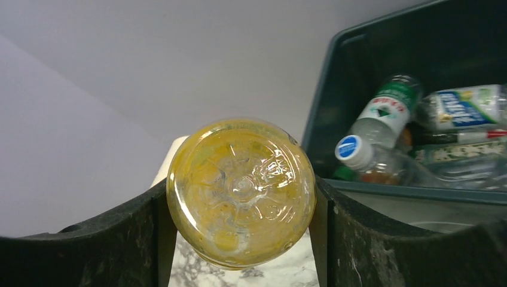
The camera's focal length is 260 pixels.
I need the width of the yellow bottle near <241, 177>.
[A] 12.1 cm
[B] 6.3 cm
[B]
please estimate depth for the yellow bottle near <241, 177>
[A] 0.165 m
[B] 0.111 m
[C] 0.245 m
[B]
